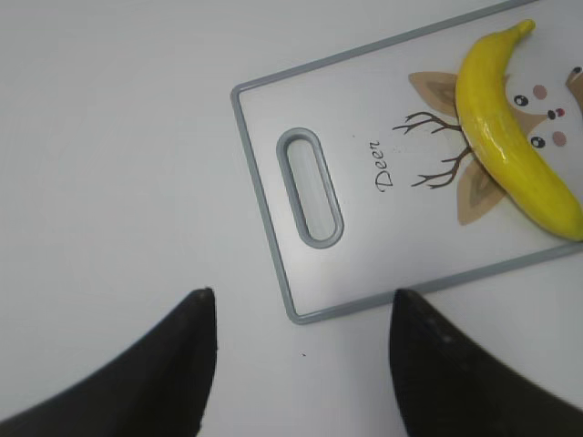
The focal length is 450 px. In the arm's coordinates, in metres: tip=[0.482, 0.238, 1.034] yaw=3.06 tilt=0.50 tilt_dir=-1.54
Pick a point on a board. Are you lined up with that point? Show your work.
Board: at (273, 182)
Where the gripper would land: (315, 285)
Gap right in the picture ≈ -0.038 m
Gap up in the picture ≈ 0.090 m
Picture right, in the arm's axes = (cos(yaw), sin(yaw)) = (cos(3.06), sin(3.06)) = (-0.997, 0.082)
Picture up, in the arm's axes = (-sin(yaw), cos(yaw)) = (-0.082, -0.997)
Move = gap right × picture right + gap up × picture up = -0.038 × (-0.997, 0.082) + 0.090 × (-0.082, -0.997) = (0.031, -0.093) m
Target = tip + move = (0.482, 0.238) + (0.031, -0.093) = (0.513, 0.145) m
Length of the move = √(0.031² + (-0.093)²) = 0.098 m
Lined up (within 0.02 m)? 0.098 ≥ 0.02, so no
